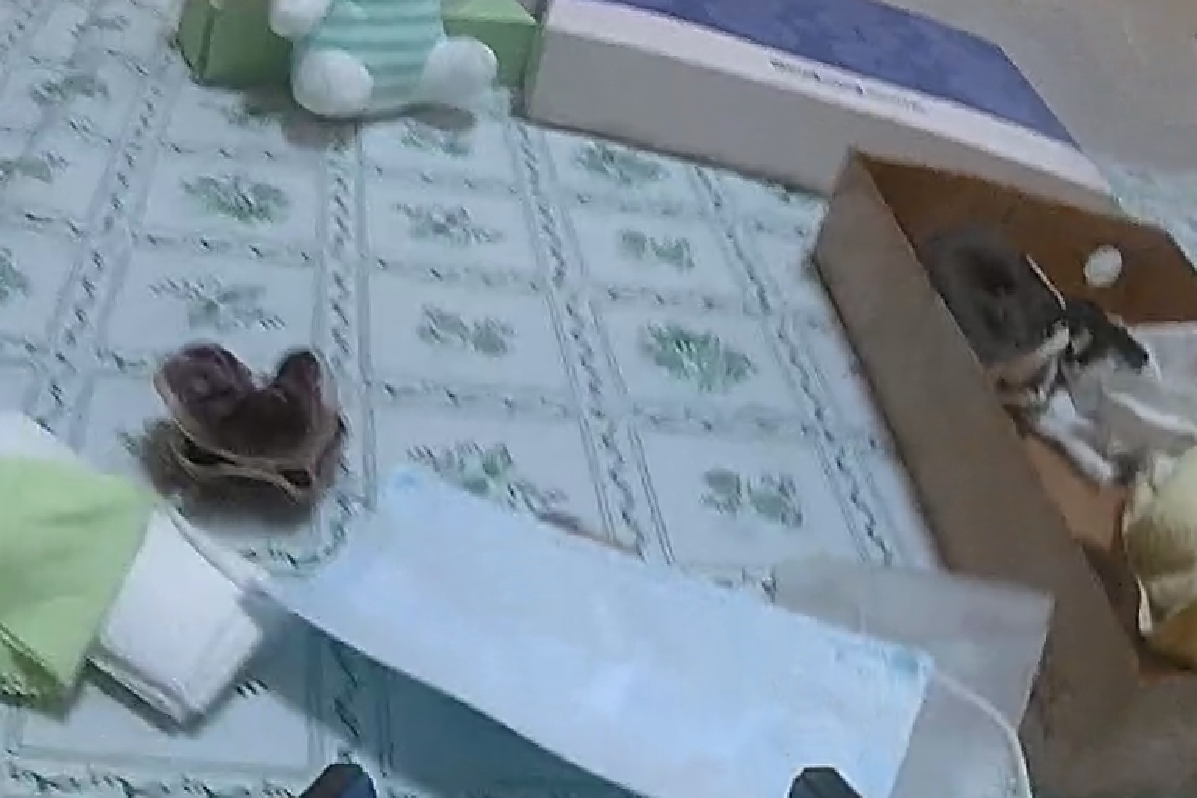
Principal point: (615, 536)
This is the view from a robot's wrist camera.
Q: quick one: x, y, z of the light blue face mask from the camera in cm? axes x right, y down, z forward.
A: (3.0, 5.1, 31.1)
